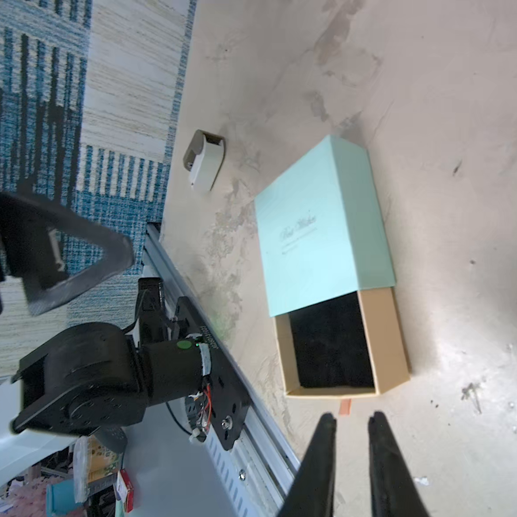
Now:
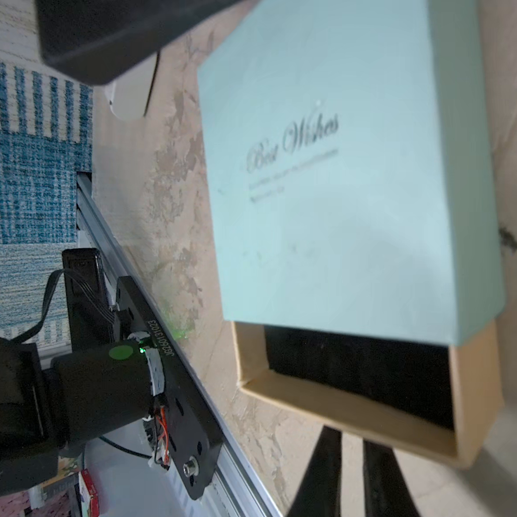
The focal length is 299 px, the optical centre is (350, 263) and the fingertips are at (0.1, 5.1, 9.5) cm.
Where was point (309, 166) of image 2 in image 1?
[306, 235]
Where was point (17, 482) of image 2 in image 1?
[123, 420]
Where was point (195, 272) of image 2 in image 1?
[239, 289]
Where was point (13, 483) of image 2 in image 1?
[122, 420]
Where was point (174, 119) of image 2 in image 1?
[231, 194]
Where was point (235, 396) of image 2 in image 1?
[261, 366]
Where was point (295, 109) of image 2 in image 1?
[300, 208]
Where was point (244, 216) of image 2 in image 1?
[279, 262]
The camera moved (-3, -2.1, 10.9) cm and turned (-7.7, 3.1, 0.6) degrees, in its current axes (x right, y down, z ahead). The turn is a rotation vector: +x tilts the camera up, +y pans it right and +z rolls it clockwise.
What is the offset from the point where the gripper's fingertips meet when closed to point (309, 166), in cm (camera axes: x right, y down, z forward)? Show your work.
In image 1: (306, 235)
Lens distortion: small, but non-square pixels can throw off triangulation
Depth ≈ 7.9 cm
Right of the camera ≈ -1.1 cm
Down from the camera ≈ -2.4 cm
From the fingertips = (right, down, depth) - fingertips = (-1.1, -2.4, 7.9) - (0.1, 5.1, 9.5) = (-1.2, -7.5, -1.6) cm
Between the fingers? no
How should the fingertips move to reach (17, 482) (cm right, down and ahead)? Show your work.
In image 1: (123, 420)
Lens distortion: small
With the camera's turn undone = (123, 420) rotated by (7.7, -3.1, -0.6) degrees = (113, 380)
Disparity in y = 380 - 482 = -102 px
Pixels from centre = 380 - 263 = 117 px
Depth = (focal length * move down - pixels from centre * move ahead) / disparity = (299 * (-2.1) - 117 * 10.9) / (-102) = (-627.9 - 1275.3) / (-102) = -1903.2 / (-102) = 18.7 cm
Right of the camera ≈ -20.9 cm
Down from the camera ≈ 12.9 cm
From the fingertips = (right, down, depth) - fingertips = (-20.9, 12.9, 18.7) - (0.1, 5.1, 9.5) = (-21.0, 7.8, 9.2) cm
Between the fingers? no
